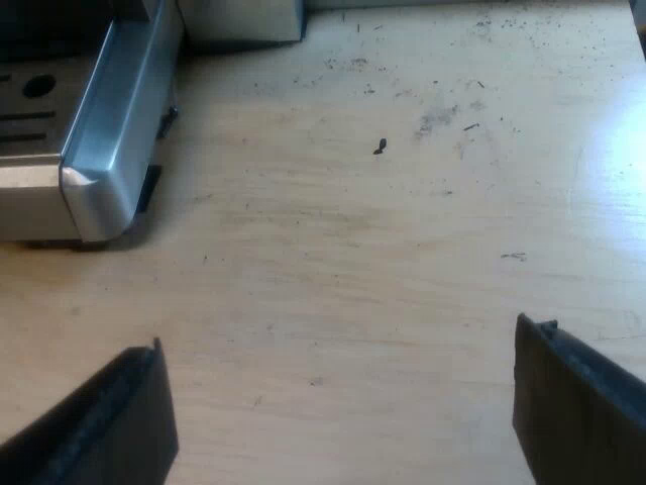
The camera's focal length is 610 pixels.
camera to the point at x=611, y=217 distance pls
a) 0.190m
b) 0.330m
b)
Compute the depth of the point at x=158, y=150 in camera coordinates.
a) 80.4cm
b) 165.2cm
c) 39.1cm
c)
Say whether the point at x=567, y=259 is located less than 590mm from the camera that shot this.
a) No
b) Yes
b)
